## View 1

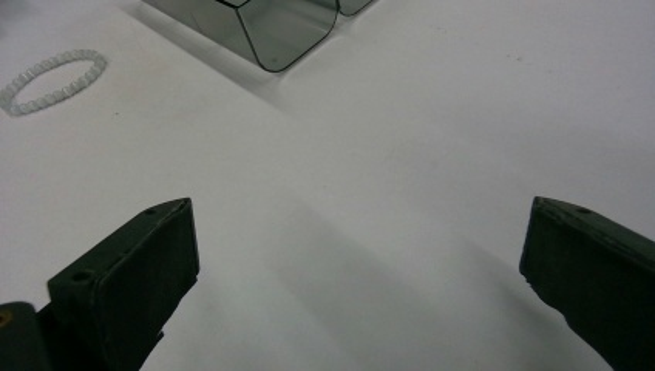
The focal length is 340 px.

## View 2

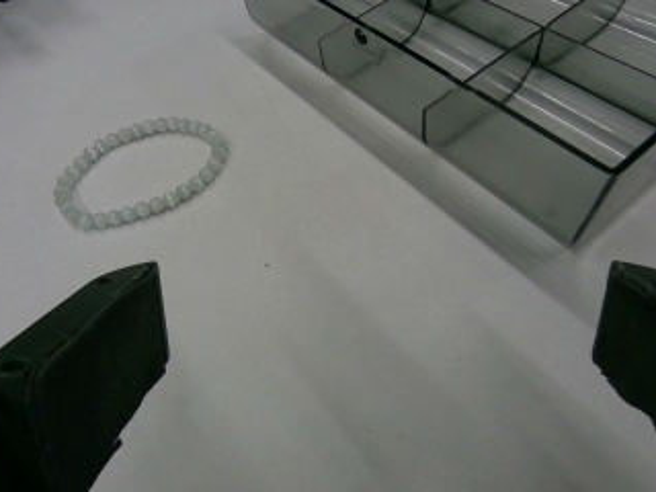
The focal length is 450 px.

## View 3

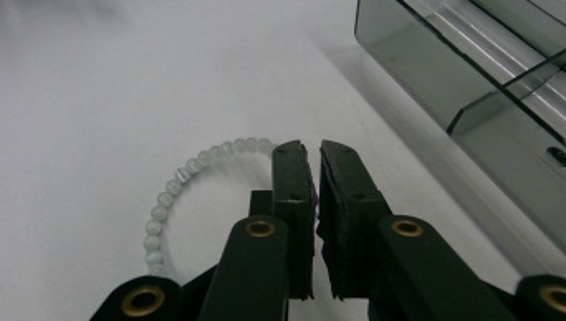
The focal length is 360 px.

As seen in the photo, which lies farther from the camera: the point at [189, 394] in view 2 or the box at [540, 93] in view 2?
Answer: the box at [540, 93] in view 2
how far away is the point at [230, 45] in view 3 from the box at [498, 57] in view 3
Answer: about 12.6 cm
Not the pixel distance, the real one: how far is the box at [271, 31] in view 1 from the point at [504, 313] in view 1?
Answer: about 15.7 cm
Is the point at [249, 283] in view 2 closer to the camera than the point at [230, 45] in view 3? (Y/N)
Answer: Y
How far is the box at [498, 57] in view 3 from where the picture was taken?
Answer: about 16.1 cm
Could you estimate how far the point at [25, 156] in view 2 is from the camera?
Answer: about 20.5 cm
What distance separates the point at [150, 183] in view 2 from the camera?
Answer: about 18.3 cm
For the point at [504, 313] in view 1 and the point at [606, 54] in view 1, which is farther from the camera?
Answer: the point at [606, 54] in view 1
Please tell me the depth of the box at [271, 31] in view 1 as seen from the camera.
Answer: about 16.8 cm
